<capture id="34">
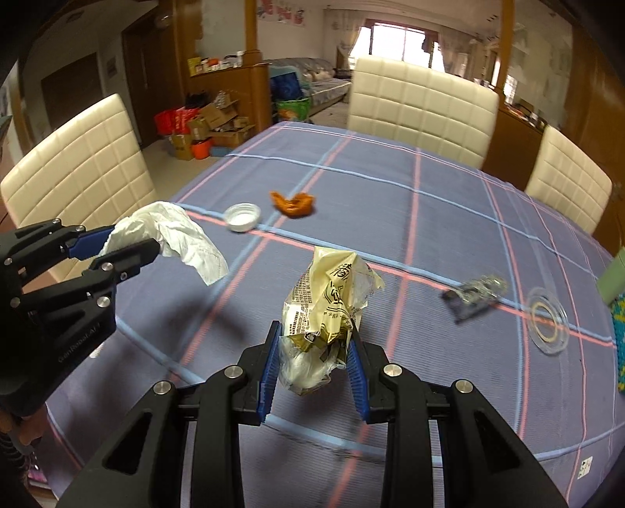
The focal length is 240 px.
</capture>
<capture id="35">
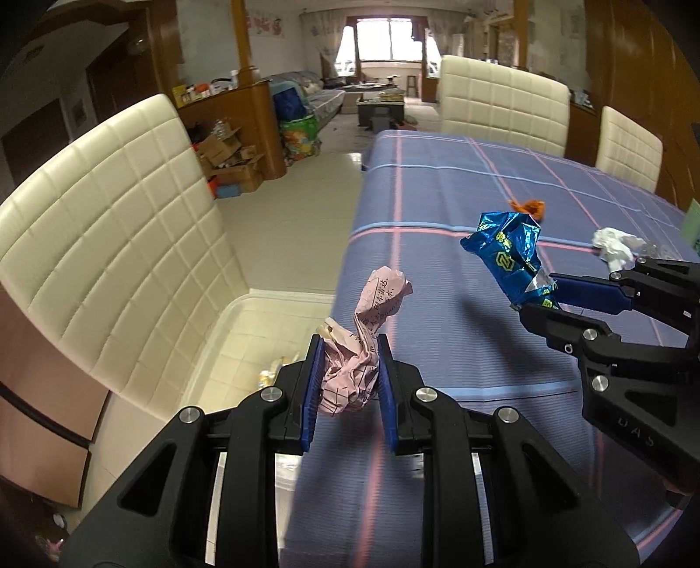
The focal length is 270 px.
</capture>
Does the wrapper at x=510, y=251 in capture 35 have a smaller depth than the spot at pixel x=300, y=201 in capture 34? Yes.
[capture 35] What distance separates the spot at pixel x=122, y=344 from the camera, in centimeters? Approximately 27.9 centimeters.
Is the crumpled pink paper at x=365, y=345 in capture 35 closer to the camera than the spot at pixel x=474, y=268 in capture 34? Yes.
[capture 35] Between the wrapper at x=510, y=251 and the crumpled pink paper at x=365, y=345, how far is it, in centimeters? Approximately 9.5 centimeters.
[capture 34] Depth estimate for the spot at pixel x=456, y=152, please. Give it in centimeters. Approximately 50.9 centimeters.
